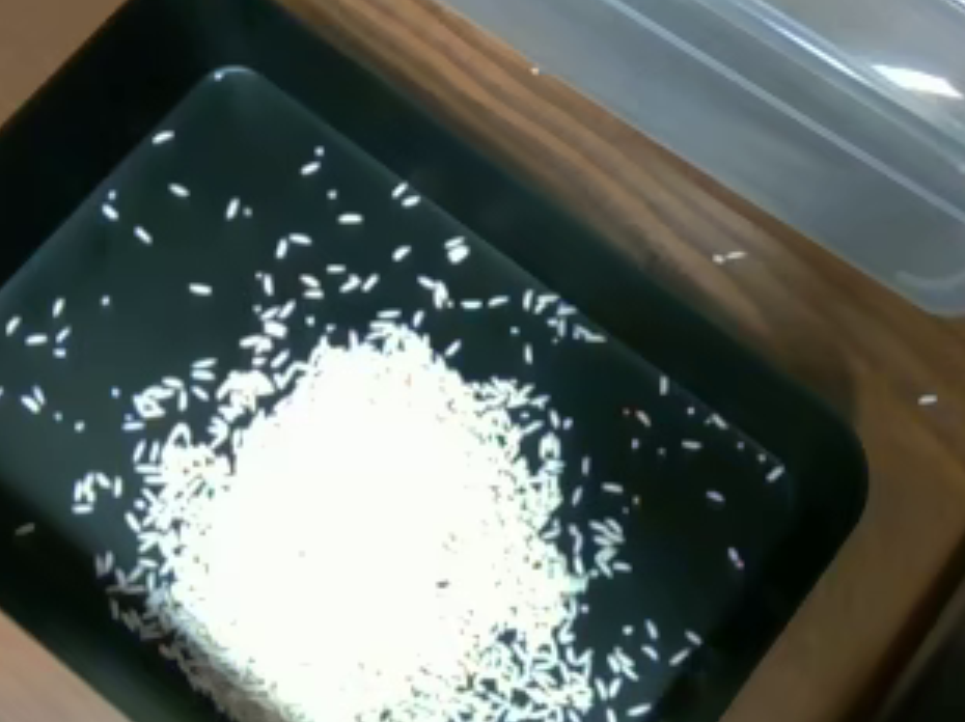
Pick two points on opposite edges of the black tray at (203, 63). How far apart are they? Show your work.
True size ≈ 19.8 cm
Edges: (120, 708), (541, 196)
Size in pixels = √((541 - 120)² + (708 - 196)²) = 663 px
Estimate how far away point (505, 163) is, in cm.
34.7
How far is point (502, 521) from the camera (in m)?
0.319
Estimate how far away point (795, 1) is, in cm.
37.0
